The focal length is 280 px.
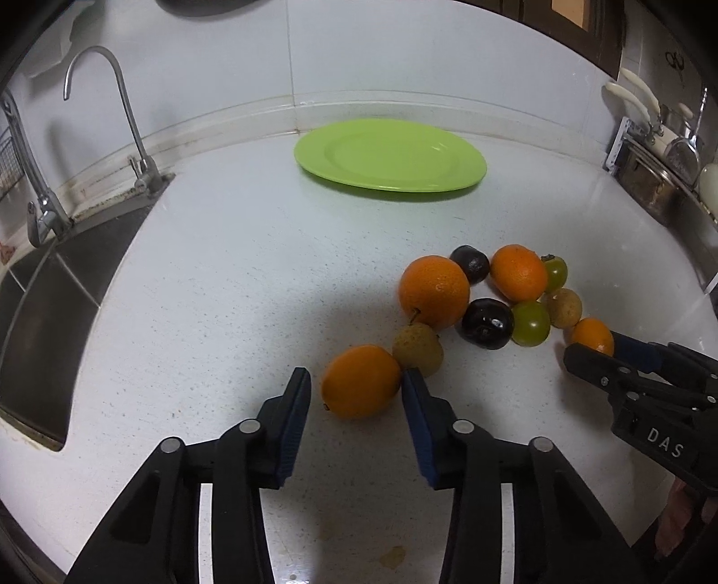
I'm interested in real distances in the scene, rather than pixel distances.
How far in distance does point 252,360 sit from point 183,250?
13.2 centimetres

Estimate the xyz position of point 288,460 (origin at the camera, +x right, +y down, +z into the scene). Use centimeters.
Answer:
(-2.1, 4.8, 7.3)

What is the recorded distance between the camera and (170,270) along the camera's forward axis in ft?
0.61

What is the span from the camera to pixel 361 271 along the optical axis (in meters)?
0.18

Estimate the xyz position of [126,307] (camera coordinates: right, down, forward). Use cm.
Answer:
(-18.4, 0.2, 16.5)

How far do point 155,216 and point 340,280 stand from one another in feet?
0.79

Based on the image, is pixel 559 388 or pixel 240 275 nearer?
pixel 559 388

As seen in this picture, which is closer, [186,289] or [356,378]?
[356,378]

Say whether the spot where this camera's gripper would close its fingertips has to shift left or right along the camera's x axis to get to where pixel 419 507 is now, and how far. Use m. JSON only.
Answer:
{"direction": "right", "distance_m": 0.029}

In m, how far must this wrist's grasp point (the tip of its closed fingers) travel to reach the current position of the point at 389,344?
0.03

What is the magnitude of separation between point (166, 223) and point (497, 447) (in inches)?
12.34

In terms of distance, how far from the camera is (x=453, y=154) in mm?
282

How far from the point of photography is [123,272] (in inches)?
7.46

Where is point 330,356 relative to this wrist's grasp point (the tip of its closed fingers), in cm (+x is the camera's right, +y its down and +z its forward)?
(-1.3, -0.7, 1.6)

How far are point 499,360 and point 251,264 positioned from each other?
0.575 ft

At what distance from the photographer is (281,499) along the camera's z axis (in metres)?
0.10

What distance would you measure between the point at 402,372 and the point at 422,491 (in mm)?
59

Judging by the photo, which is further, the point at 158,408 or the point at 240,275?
the point at 240,275

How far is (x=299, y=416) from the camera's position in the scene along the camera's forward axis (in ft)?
0.31

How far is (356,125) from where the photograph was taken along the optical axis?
1.054ft

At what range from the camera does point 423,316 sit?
135mm

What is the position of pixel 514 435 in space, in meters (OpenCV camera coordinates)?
(0.083, 0.068, 0.115)

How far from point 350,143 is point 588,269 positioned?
303mm

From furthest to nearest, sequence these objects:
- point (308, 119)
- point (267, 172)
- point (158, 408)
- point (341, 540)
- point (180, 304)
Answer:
point (308, 119), point (267, 172), point (180, 304), point (158, 408), point (341, 540)

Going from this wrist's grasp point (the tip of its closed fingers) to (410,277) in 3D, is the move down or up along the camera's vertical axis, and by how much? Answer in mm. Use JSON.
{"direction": "up", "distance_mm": 48}

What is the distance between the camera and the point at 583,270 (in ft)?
0.61

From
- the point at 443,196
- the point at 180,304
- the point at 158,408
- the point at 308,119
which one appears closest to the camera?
the point at 158,408
